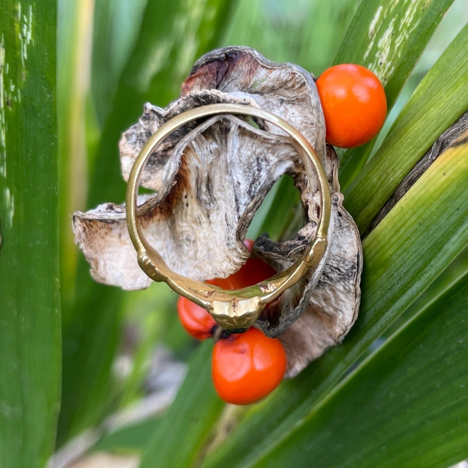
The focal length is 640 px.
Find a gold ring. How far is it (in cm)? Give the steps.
Position in the image: (210, 294)
Edges: (224, 103), (234, 328)
Size in pixels = √((234 - 224)² + (328 - 103)²) = 225 px
True size ≈ 2.2 cm
Depth = focal length × true size / size in pixels = 640 × 2.2 / 225 = 6.3 cm
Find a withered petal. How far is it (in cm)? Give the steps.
Position in the image: (230, 199)
Edges: (176, 100), (323, 351)
Size in pixels = √((323 - 176)² + (351 - 100)²) = 291 px
True size ≈ 3.0 cm
Depth = focal length × true size / size in pixels = 640 × 3.0 / 291 = 6.6 cm
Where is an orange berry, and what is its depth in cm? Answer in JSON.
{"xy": [351, 105], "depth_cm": 6.4}
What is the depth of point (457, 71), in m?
0.065
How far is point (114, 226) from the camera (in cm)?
7.0
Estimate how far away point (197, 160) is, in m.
0.066
